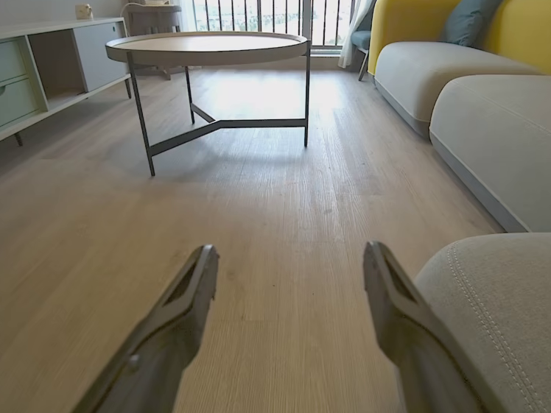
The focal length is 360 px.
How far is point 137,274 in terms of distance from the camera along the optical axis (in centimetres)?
93.8

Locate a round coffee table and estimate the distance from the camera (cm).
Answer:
[206,48], 126.0 cm

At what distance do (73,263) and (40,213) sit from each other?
34.8 cm

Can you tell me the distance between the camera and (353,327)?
0.764 meters

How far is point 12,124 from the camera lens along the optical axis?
4.824 feet

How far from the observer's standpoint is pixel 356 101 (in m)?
2.294

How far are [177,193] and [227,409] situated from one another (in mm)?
819

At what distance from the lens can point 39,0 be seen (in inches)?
80.79

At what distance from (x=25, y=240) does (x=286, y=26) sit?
3.101 meters

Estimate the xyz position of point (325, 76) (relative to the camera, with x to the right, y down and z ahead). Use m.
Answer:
(0.414, -1.079, 2.983)

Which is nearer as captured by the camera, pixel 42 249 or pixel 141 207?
pixel 42 249

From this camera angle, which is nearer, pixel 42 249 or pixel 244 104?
pixel 42 249

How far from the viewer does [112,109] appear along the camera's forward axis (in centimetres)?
228.0

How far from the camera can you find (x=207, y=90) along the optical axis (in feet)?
8.496

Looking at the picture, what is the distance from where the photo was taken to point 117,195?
4.268ft

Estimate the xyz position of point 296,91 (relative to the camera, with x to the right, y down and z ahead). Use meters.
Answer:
(0.147, -0.801, 2.508)

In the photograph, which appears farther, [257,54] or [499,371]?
[257,54]

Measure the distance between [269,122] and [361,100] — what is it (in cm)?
98.7
